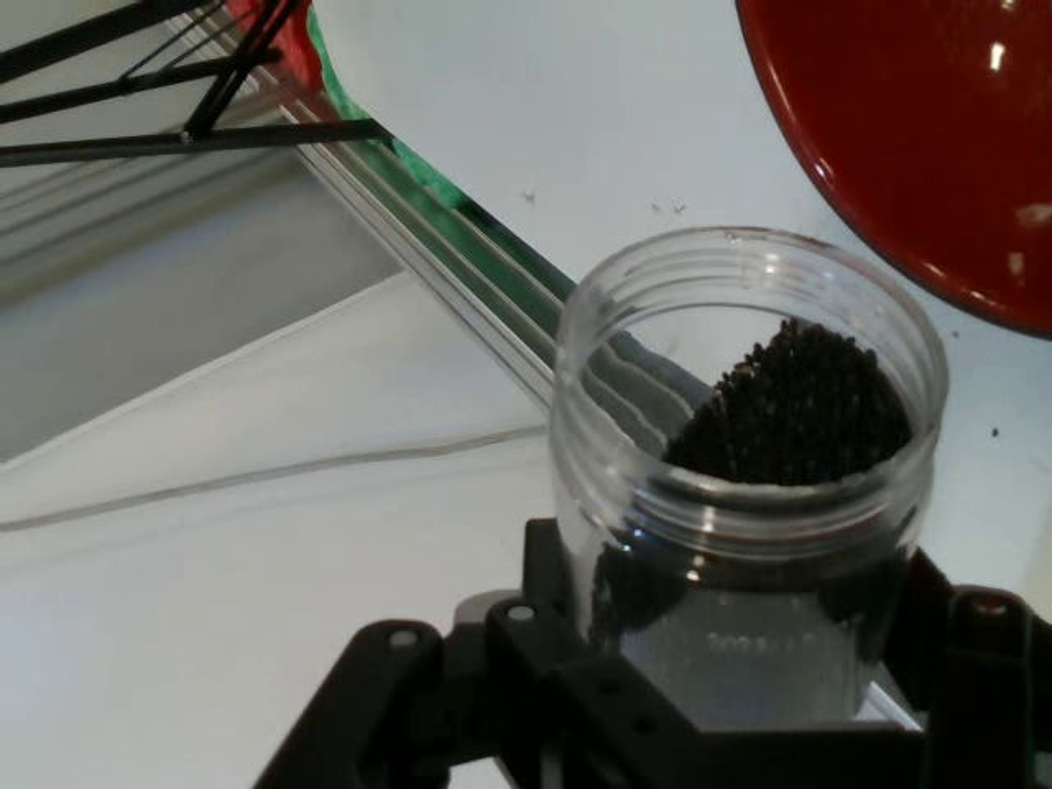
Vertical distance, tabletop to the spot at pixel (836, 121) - 1.9 inches.
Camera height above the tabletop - 8.7 inches.
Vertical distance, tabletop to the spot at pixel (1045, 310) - 2.2 inches.
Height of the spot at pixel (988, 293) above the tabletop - 2.3 inches.
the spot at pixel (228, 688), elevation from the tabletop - 11.3 inches.
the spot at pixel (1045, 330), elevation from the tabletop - 2.3 inches.
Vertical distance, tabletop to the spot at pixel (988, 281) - 2.2 inches.
